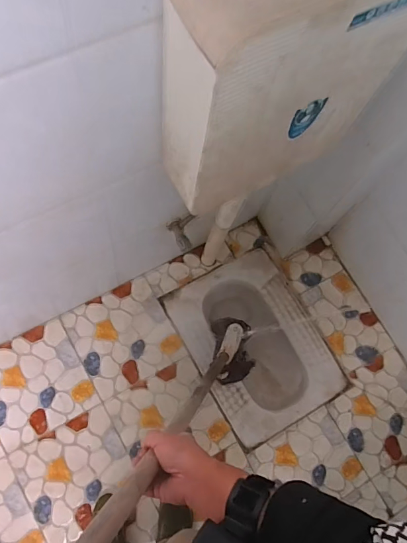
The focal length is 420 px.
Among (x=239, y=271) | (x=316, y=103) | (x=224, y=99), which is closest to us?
(x=224, y=99)

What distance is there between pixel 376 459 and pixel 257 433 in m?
0.381

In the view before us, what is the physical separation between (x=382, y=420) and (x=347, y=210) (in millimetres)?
667

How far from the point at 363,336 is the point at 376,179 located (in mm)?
520

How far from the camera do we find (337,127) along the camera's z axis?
82.8 cm

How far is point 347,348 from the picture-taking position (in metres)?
1.383

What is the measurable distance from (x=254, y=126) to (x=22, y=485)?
110.0 centimetres

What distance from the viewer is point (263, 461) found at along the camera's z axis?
1217mm

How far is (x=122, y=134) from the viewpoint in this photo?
2.264ft

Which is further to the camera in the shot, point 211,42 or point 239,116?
point 239,116

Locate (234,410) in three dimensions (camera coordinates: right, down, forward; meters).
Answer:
(0.097, 0.439, 1.276)

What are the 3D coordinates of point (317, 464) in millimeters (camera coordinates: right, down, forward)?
(350, 596, 1241)

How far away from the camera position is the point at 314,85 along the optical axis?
0.627m

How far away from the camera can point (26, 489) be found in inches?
43.53

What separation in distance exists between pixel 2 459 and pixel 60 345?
35.7 cm

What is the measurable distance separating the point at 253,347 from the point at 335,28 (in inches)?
41.44

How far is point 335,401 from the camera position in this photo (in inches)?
52.11

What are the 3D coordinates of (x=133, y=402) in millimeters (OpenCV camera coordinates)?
(-212, 402, 1226)

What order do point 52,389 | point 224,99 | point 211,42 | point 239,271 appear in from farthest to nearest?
point 239,271
point 52,389
point 224,99
point 211,42

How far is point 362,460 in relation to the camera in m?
1.264

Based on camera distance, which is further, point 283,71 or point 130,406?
point 130,406

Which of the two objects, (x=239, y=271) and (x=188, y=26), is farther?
(x=239, y=271)

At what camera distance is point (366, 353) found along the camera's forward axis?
1379 millimetres
